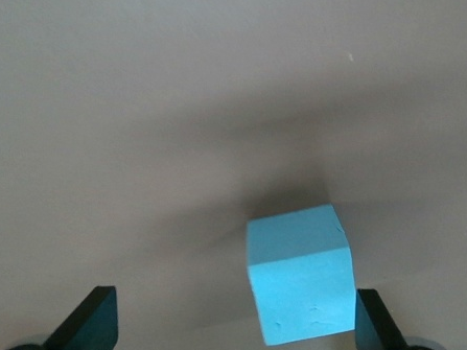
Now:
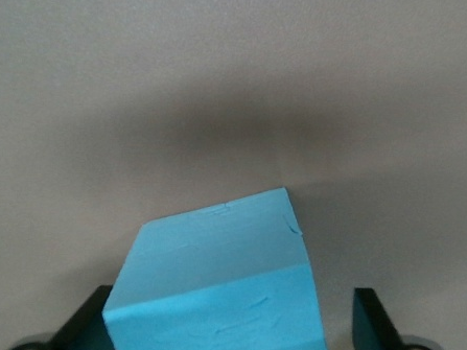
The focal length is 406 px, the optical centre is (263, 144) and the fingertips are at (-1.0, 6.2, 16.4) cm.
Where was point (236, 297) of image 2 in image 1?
[312, 262]
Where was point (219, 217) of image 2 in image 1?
[295, 220]
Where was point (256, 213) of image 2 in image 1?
[316, 219]
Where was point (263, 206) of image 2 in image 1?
[320, 215]
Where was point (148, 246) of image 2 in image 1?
[258, 234]
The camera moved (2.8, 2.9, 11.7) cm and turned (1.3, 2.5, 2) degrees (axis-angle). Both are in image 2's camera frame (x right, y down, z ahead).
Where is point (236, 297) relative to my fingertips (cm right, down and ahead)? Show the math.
Same point in image 1: (312, 262)
Lens distortion: small
Corrected for the turn = (312, 262) rotated by (-1.3, -2.5, -2) degrees = (299, 270)
Parallax in x = 299 - 236 = 63 px
Pixels from centre = 299 - 263 = 36 px
Depth = (focal length * move right - pixels from centre * move ahead) / parallax = (406 * 2.8 - 36 * 11.7) / 63 = (1136.8 - 421.2) / 63 = 715.6 / 63 = 11.4 cm
Right of the camera = (x - centre x) * depth / focal length = (236 - 263) * 11.4 / 406 = -0.8 cm
Down from the camera = (y - centre y) * depth / focal length = (297 - 144) * 11.4 / 406 = 4.3 cm
Offset = (right, down, depth) - fingertips = (-0.8, 4.3, 11.4) - (-1.0, 6.2, 16.4) = (0.2, -1.9, -5.0) cm
Would closing now pinch that exact spot? no
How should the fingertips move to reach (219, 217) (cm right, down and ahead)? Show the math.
Same point in image 1: (295, 220)
Lens distortion: small
Corrected for the turn = (295, 220) rotated by (-1.3, -2.5, -2) degrees = (280, 229)
Parallax in x = 280 - 219 = 61 px
Pixels from centre = 280 - 263 = 17 px
Depth = (focal length * move right - pixels from centre * move ahead) / parallax = (406 * 2.8 - 17 * 11.7) / 61 = (1136.8 - 198.9) / 61 = 937.9 / 61 = 15.4 cm
Right of the camera = (x - centre x) * depth / focal length = (219 - 263) * 15.4 / 406 = -1.7 cm
Down from the camera = (y - centre y) * depth / focal length = (217 - 144) * 15.4 / 406 = 2.8 cm
Offset = (right, down, depth) - fingertips = (-1.7, 2.8, 15.4) - (-1.0, 6.2, 16.4) = (-0.7, -3.4, -1.0) cm
Would closing now pinch that exact spot? no
